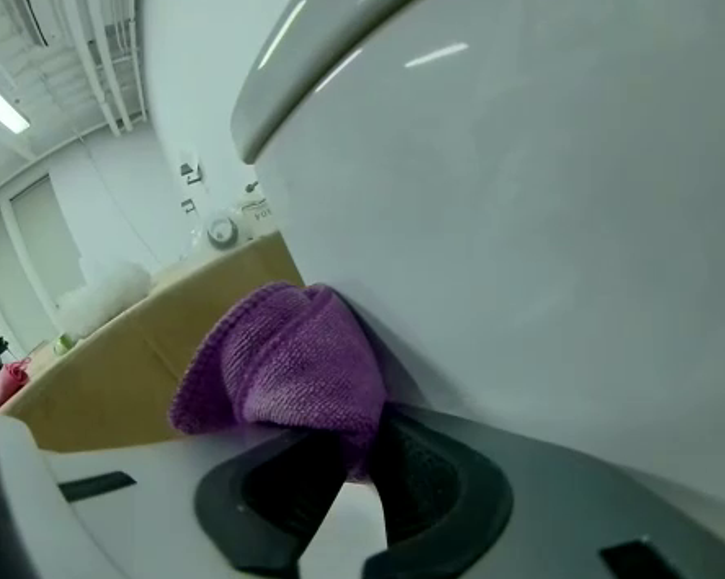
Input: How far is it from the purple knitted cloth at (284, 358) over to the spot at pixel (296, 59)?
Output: 9.6 centimeters.
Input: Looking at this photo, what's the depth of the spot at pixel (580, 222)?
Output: 3.0 centimeters.
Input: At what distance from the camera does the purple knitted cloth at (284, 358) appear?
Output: 9.0 centimeters.
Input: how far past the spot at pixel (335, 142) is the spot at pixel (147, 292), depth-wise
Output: 18.4 centimeters.
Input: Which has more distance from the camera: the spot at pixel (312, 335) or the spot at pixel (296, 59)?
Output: The spot at pixel (312, 335).
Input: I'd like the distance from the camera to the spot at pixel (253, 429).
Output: 7.8 centimeters.
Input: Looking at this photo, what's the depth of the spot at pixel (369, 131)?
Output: 5.0 centimeters.
